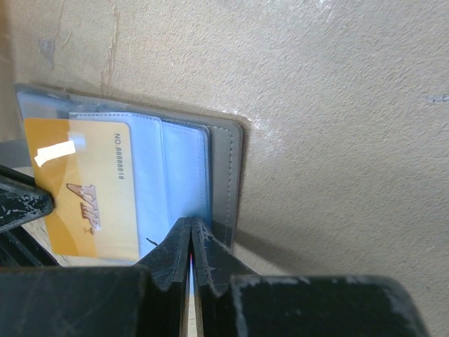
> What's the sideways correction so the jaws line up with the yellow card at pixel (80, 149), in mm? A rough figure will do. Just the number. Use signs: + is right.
-56
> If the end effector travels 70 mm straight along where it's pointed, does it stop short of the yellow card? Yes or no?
No.
